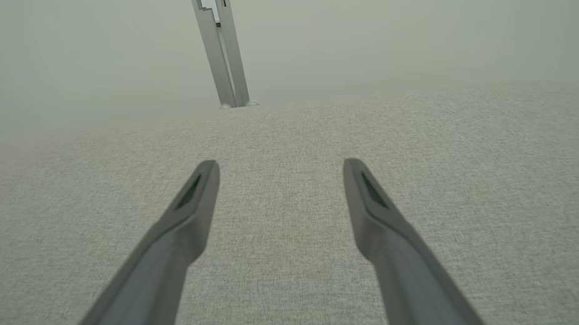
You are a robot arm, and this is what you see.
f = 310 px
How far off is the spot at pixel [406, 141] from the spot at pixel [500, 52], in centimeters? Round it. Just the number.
55
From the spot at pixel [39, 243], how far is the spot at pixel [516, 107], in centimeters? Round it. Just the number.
52
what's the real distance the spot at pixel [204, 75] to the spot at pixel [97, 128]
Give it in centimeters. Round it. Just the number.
34
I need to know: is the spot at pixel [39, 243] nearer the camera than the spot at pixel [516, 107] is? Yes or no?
yes
